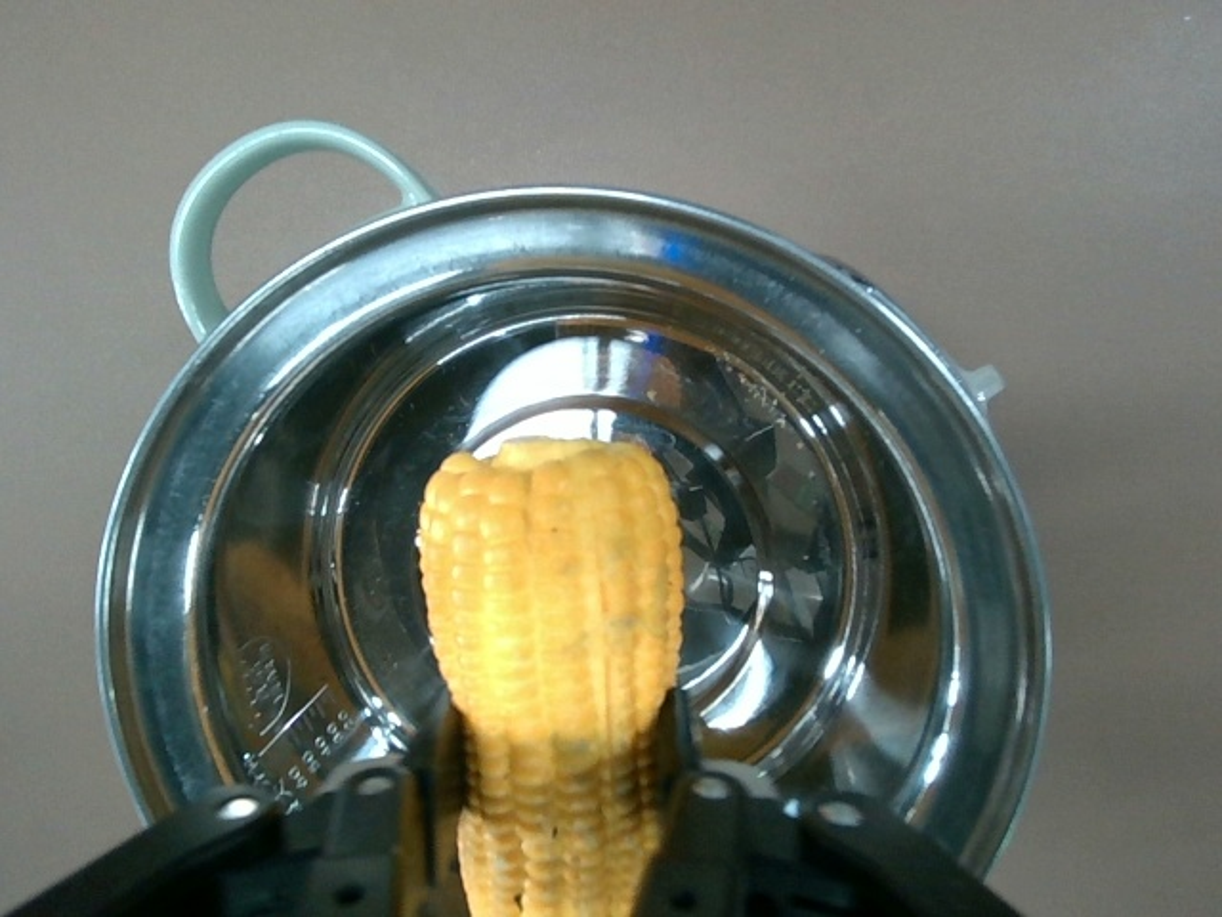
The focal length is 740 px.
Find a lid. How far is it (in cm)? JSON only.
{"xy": [867, 619], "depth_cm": 20.6}
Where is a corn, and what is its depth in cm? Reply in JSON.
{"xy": [548, 539], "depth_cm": 13.3}
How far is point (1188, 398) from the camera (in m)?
0.29
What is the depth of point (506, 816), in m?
0.14
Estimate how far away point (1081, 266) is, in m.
0.29
